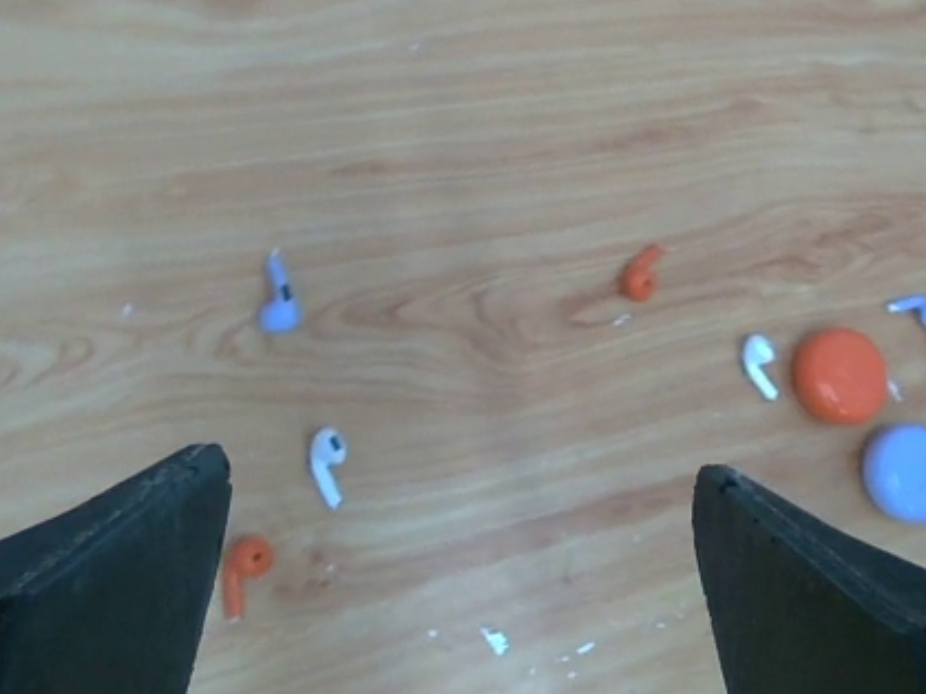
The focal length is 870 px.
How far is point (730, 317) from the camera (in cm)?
43.3
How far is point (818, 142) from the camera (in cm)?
47.1
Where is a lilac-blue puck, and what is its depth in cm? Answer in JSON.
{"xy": [909, 460], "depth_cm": 42.6}
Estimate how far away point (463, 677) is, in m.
0.362
